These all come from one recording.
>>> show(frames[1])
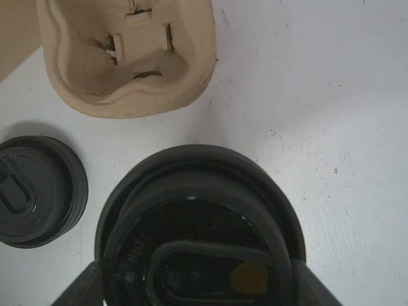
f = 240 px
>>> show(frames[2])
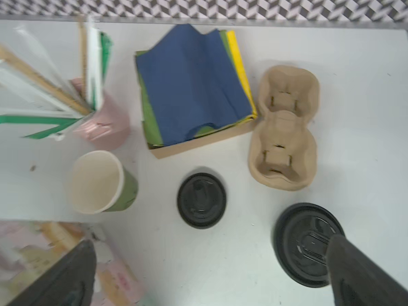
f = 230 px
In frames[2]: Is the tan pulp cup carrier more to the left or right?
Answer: right
